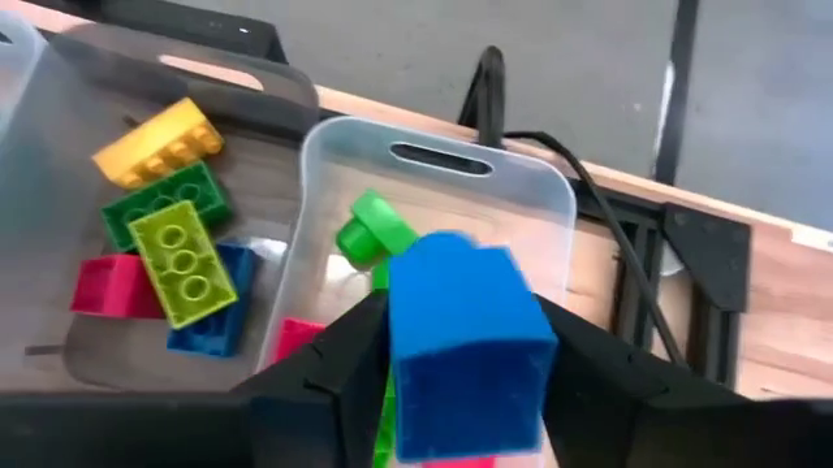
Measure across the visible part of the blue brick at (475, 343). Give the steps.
Actual size ≈ 3.1 cm
Edges: (390, 349), (557, 339)
Size in pixels = √((557 − 390)² + (349 − 339)²) = 167 px
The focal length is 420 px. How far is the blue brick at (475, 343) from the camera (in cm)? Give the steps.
Depth = focal length × actual size / size in pixels = 420 × 3.1 / 167 = 7.8 cm
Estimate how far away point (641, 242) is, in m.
0.273
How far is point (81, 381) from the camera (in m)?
0.247
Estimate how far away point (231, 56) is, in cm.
22.6
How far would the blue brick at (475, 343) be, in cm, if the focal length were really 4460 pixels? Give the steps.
Depth = focal length × actual size / size in pixels = 4460 × 3.1 / 167 = 82.8 cm
